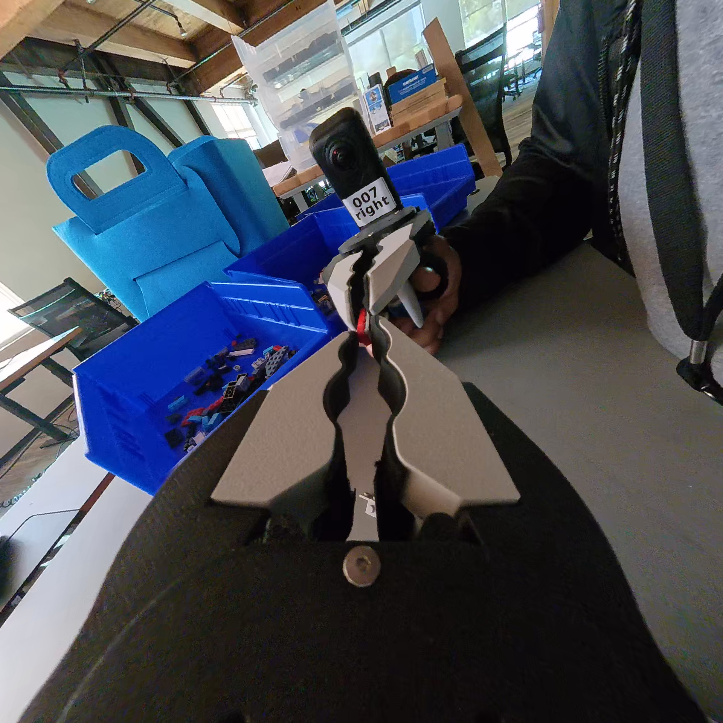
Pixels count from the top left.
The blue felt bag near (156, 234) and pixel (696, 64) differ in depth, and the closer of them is pixel (696, 64).
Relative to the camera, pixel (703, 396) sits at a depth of 18.3 centimetres.
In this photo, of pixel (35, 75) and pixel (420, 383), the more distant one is pixel (35, 75).
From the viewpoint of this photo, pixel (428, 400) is 9.0 centimetres away.
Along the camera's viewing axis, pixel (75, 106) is 427.4 centimetres out.
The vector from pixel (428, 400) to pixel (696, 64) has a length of 19.0 centimetres.
